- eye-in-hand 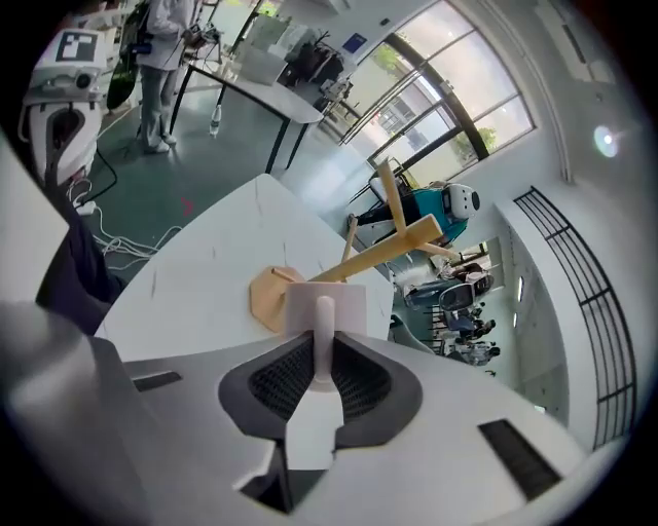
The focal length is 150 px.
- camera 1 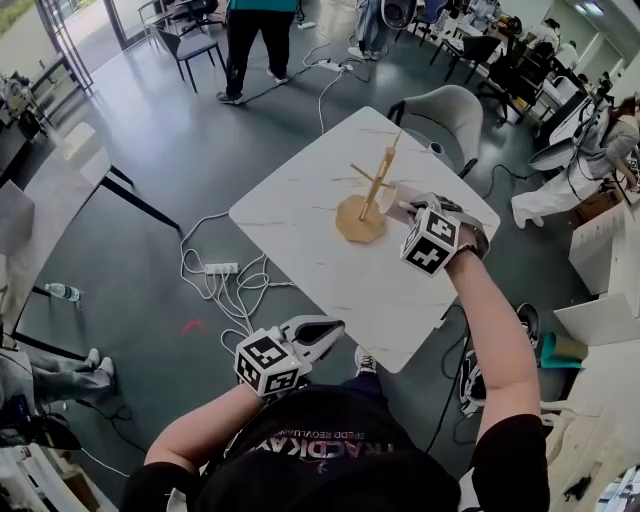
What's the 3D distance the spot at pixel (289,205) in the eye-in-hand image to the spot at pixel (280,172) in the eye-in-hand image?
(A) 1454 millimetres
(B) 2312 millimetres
A
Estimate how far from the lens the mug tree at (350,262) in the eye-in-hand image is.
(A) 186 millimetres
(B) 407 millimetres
A
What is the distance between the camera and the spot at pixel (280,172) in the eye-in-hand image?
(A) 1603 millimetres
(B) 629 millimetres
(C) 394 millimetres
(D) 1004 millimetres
A
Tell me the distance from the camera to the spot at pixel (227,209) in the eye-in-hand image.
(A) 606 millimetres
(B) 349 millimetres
B
